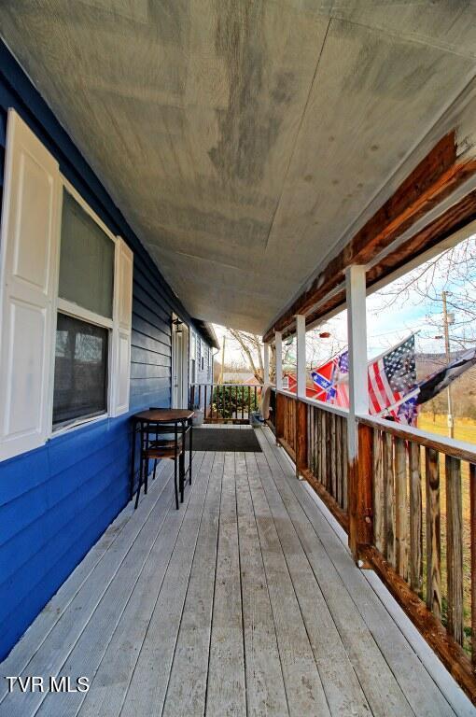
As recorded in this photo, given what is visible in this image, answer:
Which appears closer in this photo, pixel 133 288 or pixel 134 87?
pixel 134 87

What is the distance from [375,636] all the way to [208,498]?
1869 mm

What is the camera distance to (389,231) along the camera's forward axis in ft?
5.39

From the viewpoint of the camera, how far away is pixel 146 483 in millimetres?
3084

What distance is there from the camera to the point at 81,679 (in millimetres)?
1225

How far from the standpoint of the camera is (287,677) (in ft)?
4.09

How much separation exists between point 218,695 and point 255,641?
282 mm

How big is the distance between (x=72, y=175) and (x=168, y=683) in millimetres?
2497

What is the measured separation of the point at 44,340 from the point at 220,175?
4.22ft

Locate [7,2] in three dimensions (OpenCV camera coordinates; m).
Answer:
(-0.79, -1.23, 1.09)

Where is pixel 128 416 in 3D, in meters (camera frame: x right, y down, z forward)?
(-1.00, 0.53, 2.89)

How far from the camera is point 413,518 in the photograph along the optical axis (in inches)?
63.5

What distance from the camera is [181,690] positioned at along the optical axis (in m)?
1.19

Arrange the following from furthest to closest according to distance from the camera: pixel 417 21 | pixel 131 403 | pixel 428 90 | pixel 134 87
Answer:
1. pixel 131 403
2. pixel 134 87
3. pixel 428 90
4. pixel 417 21

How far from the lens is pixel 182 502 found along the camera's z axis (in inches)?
116

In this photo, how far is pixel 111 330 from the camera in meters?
2.47

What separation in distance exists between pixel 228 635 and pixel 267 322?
5022 millimetres

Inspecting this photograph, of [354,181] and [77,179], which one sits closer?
[354,181]

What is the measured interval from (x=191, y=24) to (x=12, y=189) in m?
0.90

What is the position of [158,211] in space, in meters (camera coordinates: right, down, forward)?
(-0.62, -1.15, 2.47)

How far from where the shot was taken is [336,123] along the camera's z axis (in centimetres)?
128

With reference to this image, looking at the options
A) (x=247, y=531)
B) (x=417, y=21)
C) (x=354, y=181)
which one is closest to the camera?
(x=417, y=21)

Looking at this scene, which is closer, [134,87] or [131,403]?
[134,87]
